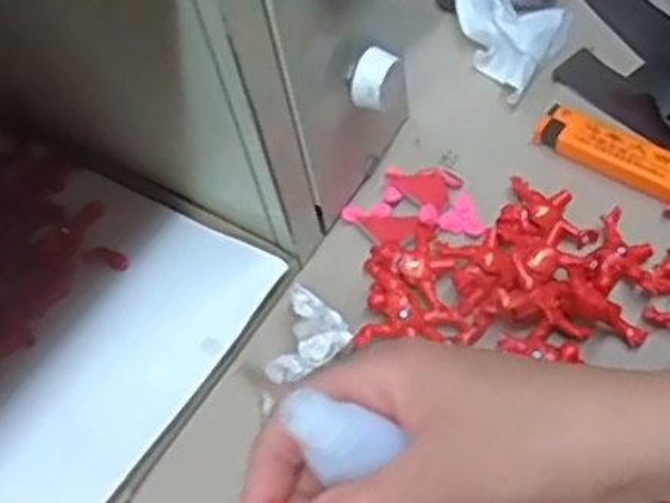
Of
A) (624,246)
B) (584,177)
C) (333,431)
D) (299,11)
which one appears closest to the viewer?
(333,431)

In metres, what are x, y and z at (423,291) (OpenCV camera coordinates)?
(0.041, 0.019, 0.411)

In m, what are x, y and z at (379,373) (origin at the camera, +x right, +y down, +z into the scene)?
(0.015, 0.040, 0.291)

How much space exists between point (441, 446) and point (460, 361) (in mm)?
29

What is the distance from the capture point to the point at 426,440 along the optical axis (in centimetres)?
27.3

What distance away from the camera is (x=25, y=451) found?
383 millimetres

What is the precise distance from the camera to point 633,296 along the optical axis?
400 mm

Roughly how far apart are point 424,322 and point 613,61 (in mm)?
203

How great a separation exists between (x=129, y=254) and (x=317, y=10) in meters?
0.150

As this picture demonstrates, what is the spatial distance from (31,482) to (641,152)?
31.5 cm

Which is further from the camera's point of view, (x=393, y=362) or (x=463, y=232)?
(x=463, y=232)

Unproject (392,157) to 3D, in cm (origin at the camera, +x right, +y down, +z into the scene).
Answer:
(3.0, -4.8, 46.2)

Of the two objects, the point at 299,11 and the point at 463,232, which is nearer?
the point at 299,11

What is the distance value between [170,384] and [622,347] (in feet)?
0.651

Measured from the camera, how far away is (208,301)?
410 millimetres

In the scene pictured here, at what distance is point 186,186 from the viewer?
0.435 meters

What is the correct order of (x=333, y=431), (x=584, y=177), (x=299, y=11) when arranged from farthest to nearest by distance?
(x=584, y=177) → (x=299, y=11) → (x=333, y=431)

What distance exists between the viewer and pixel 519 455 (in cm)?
26.7

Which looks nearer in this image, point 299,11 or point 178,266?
point 299,11

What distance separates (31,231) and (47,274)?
26mm

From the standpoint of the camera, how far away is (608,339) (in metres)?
0.389

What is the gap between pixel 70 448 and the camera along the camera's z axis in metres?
0.380

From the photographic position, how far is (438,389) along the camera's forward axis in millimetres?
279
